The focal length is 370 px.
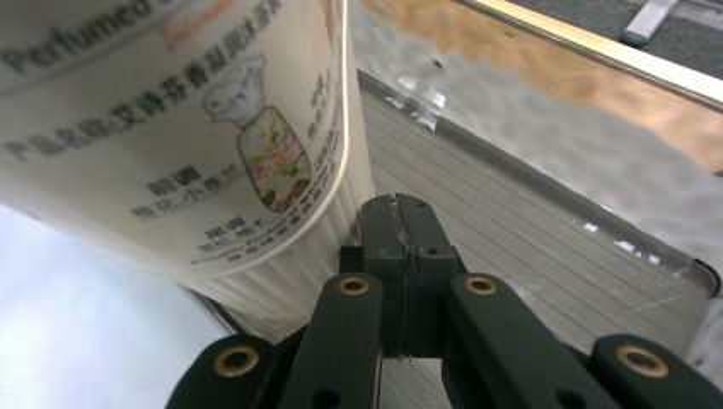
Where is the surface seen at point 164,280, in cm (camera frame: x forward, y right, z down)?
(19.1, -10.2, 4.0)

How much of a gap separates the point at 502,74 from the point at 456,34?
28mm

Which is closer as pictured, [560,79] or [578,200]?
[560,79]

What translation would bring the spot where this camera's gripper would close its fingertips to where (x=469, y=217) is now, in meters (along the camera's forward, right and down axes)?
(0.078, 0.047, 0.000)

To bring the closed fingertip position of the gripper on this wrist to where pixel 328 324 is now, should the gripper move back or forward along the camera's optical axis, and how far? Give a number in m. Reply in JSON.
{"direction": "back", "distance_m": 0.051}

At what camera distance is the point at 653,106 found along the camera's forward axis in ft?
0.446

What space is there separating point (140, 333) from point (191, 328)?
0.026m

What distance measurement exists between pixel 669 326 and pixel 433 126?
146 mm

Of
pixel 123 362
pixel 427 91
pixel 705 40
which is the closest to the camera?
pixel 123 362

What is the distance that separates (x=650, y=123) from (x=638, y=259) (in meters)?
0.068

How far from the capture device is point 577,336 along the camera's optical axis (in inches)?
6.32

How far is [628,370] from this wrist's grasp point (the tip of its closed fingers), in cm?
6.8

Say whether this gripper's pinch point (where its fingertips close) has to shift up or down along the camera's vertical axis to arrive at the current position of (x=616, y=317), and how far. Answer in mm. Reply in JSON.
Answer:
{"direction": "down", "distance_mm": 44}

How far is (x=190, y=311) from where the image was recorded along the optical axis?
0.183m

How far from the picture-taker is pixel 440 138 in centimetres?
21.3

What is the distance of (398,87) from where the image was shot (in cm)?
23.2

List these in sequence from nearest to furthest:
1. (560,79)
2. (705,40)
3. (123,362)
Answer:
(560,79), (123,362), (705,40)

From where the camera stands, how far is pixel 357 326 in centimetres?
6.1

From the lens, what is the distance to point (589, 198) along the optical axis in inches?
7.36

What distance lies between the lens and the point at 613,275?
0.171 meters

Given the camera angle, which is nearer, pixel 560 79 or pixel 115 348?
pixel 560 79

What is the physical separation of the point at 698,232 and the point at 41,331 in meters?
0.312

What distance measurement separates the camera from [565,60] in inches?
5.66

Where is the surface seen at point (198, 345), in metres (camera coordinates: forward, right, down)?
(0.175, -0.077, 0.067)

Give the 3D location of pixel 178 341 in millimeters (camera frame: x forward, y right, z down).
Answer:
(177, -88, 66)

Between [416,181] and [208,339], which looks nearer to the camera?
[208,339]

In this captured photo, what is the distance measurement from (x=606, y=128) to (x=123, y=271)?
243mm
